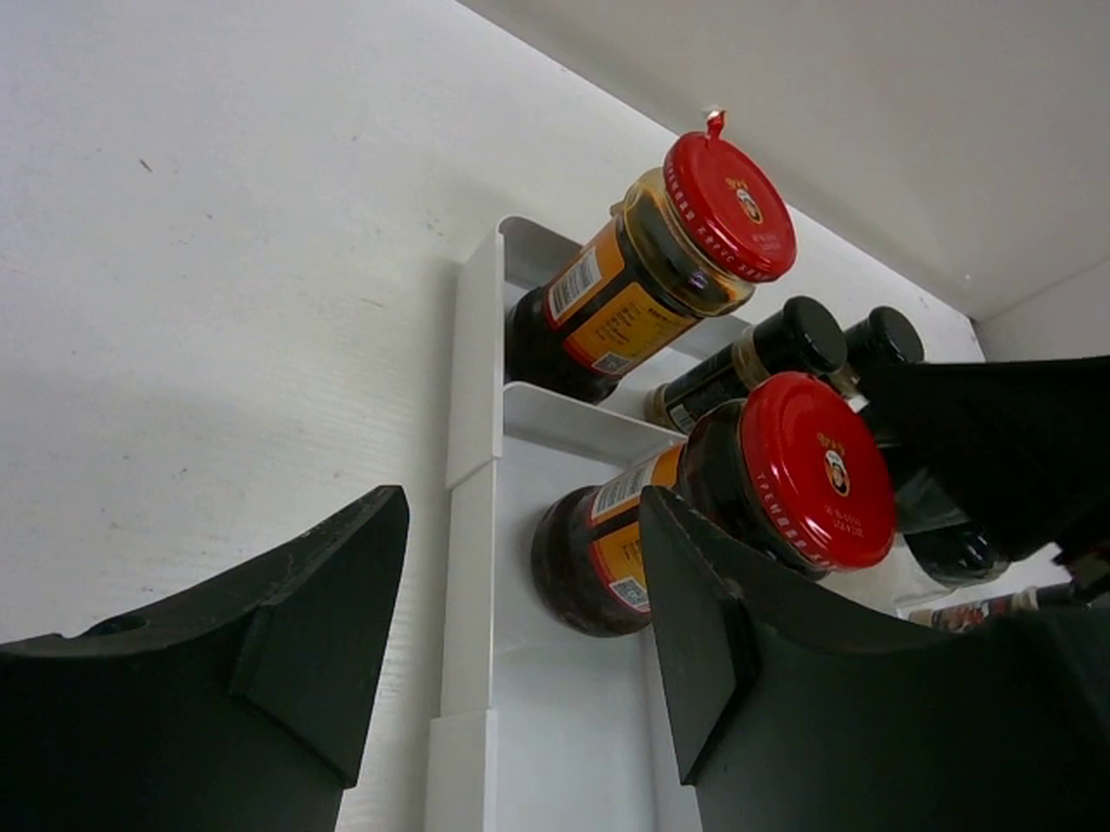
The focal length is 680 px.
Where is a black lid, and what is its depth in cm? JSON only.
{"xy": [800, 337], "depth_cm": 30.7}
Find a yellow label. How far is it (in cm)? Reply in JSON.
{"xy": [633, 325], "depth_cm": 28.2}
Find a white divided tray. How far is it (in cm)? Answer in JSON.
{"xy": [548, 735], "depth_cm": 26.9}
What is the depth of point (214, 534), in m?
0.234
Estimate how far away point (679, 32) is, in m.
0.508
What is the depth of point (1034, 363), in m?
0.203
